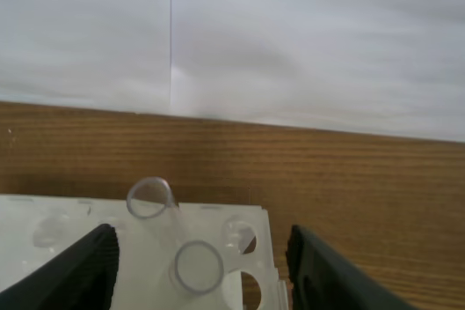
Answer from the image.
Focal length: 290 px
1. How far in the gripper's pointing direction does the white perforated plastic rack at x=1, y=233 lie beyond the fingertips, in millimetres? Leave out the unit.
19
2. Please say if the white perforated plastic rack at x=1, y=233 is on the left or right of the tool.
left
